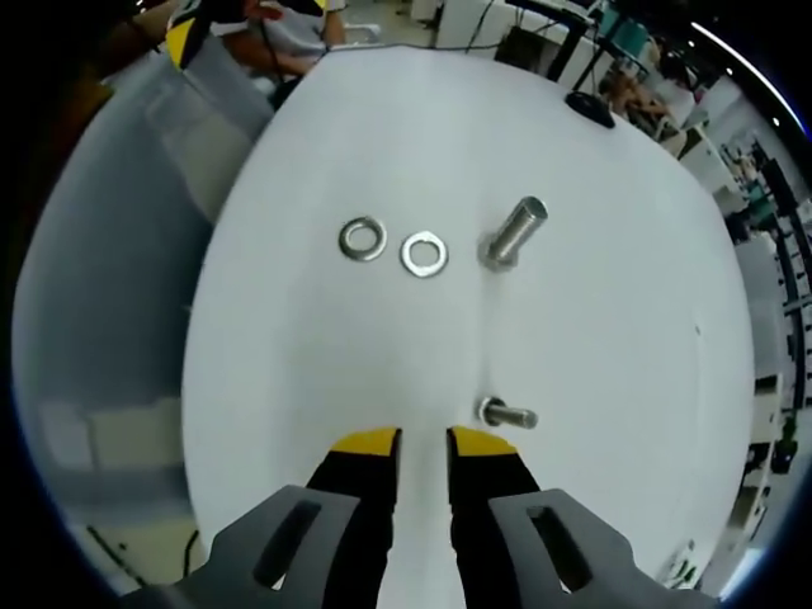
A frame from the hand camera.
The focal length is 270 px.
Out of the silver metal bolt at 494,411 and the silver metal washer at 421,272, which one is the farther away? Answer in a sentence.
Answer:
Of the silver metal bolt at 494,411 and the silver metal washer at 421,272, the one farther from the camera is the silver metal washer.
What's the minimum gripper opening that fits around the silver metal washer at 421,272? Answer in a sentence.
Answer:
The silver metal washer at 421,272 has a width of 34 millimeters.
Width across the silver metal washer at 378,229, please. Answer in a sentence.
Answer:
The span of the silver metal washer at 378,229 from edge to edge is 35 millimeters.
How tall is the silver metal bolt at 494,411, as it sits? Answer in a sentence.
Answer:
The silver metal bolt at 494,411 rises 62 millimeters from the table.
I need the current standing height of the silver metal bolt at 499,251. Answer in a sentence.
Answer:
In this pose, the height of the silver metal bolt at 499,251 is 66 millimeters.
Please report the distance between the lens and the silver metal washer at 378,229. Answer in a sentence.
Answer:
The distance from the camera to the silver metal washer at 378,229 is 192 millimeters.
